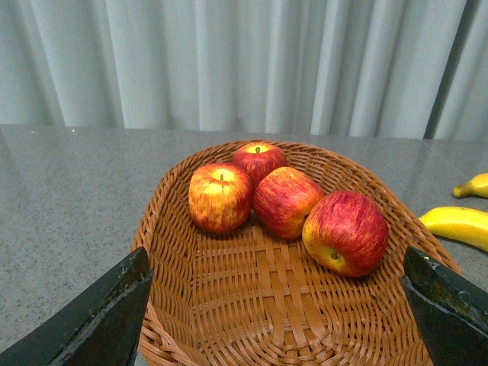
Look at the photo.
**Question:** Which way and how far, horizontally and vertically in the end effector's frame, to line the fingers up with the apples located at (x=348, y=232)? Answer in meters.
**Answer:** right 0.072 / down 0.078

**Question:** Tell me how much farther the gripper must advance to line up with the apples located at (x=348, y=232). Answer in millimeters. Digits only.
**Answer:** 109

